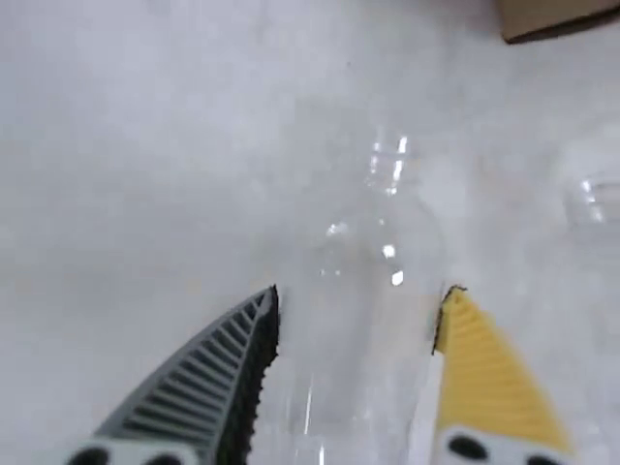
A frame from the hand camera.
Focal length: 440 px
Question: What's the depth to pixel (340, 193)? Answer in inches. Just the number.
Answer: 5.2

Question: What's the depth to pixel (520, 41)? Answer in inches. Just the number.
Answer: 4.6

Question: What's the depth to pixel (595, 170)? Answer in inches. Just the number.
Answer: 5.0

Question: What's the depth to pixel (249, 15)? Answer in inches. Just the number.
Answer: 4.7

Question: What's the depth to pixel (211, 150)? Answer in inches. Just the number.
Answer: 5.1

